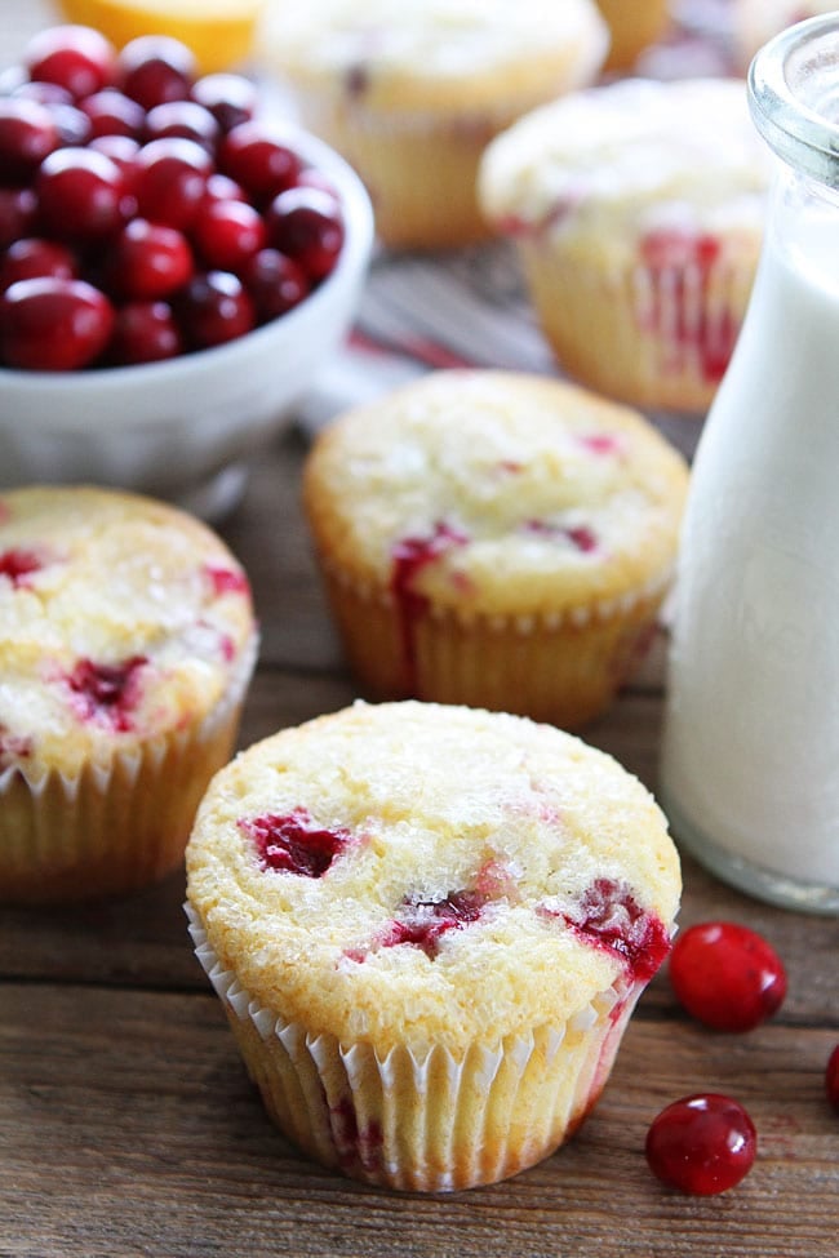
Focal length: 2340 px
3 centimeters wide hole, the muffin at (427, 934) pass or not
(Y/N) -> N
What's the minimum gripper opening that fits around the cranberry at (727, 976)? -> The cranberry at (727, 976): about 1.6 centimeters.
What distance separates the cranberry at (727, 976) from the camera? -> Its depth is about 36.4 centimeters.
